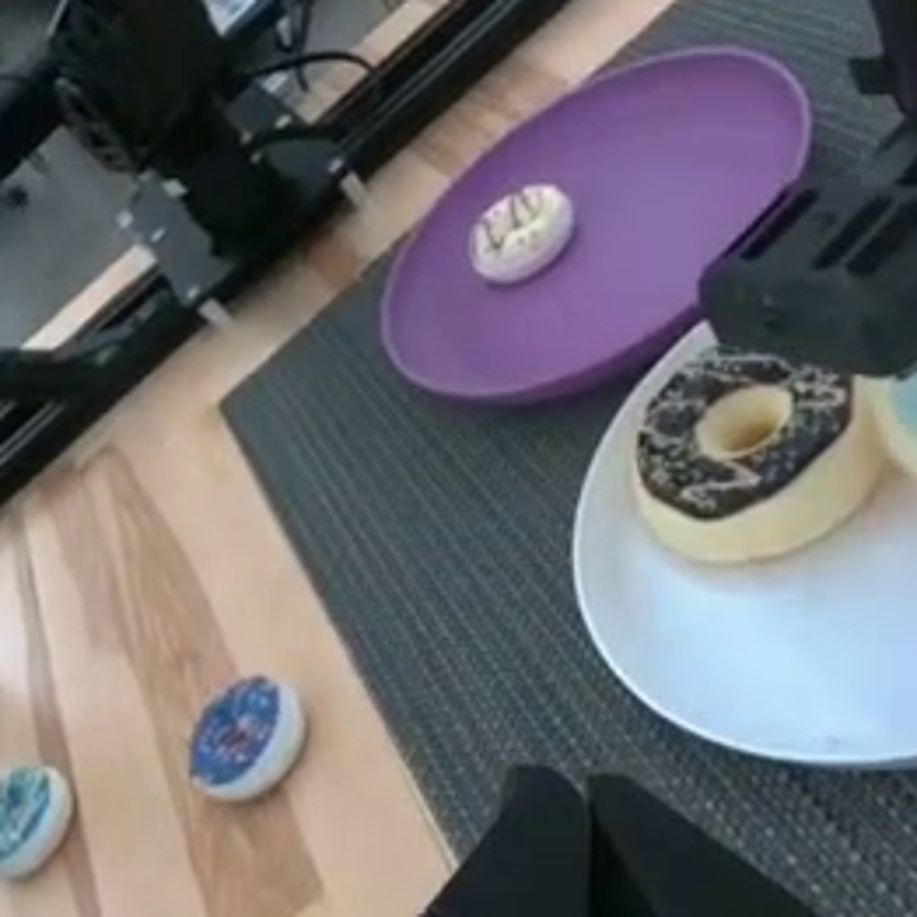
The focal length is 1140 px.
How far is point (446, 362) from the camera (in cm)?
49.1
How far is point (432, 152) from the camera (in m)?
0.630
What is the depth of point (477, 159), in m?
0.543
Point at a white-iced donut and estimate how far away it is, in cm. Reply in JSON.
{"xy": [526, 225], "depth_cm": 49.9}
